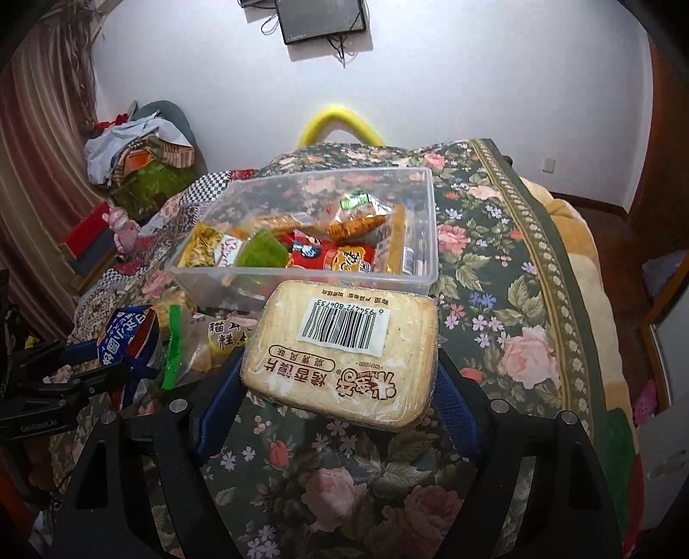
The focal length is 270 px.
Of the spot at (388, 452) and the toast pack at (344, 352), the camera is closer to the toast pack at (344, 352).
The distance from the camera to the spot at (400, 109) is 43 inches.
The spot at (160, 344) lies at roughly 7 inches from the camera.
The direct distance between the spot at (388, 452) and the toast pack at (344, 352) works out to 4 inches.
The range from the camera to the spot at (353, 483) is 5 inches.
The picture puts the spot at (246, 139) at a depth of 52 inches.
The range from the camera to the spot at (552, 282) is 8 inches.
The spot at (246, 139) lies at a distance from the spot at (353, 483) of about 65 inches.
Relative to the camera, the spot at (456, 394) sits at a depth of 3 inches.
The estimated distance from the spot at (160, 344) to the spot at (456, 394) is 8 inches.
